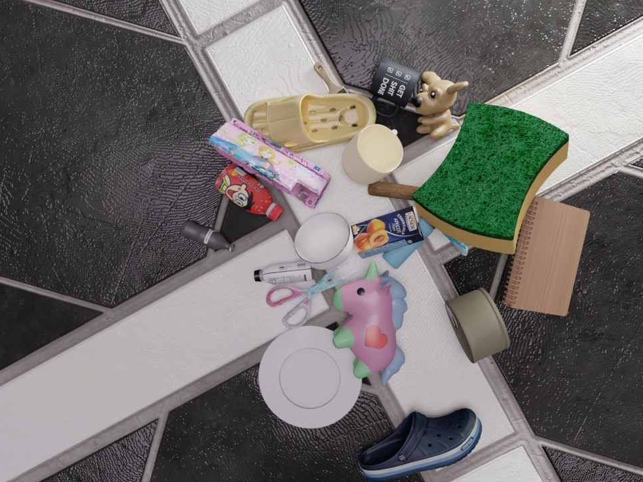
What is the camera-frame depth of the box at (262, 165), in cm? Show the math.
Edges: (216, 130), (323, 193)
Physical size parallel to the image plane ≈ 23.4 cm
Size in the image = sqrt((323 - 216)^2 + (193 - 130)^2) = 124 px
Focal length ≈ 610 px
Depth = focal length * physical size / size in the image = 610 * 23.4 / 124 = 115.1 cm
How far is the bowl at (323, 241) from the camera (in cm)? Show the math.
Edges: (294, 241), (352, 241)
Physical size parallel to the image plane ≈ 11.4 cm
Size in the image = 352 - 294 = 58 px
Depth = focal length * physical size / size in the image = 610 * 11.4 / 58 = 119.9 cm
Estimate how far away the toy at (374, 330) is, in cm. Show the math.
Edges: (372, 261), (371, 375)
Physical size parallel to the image plane ≈ 21.8 cm
Size in the image = sqrt((372 - 371)^2 + (375 - 261)^2) = 114 px
Depth = focal length * physical size / size in the image = 610 * 21.8 / 114 = 116.6 cm
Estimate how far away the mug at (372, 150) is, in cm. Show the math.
Edges: (342, 154), (403, 154)
Physical size parallel to the image plane ≈ 11.6 cm
Size in the image = 403 - 342 = 61 px
Depth = focal length * physical size / size in the image = 610 * 11.6 / 61 = 116.0 cm
